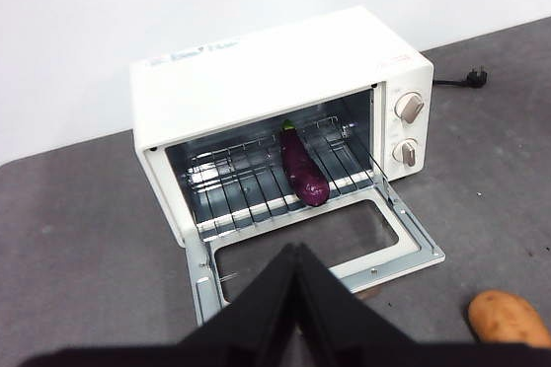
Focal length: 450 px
**distance left right from fingers to the small glossy dark purple eggplant (centimeters)? Answer in JSON. Count right as positive.**
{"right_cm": 1.1}

**Moving forward 75 centimetres along where it's aimed, does the hand stay short of the small glossy dark purple eggplant? Answer in JSON.**
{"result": false}

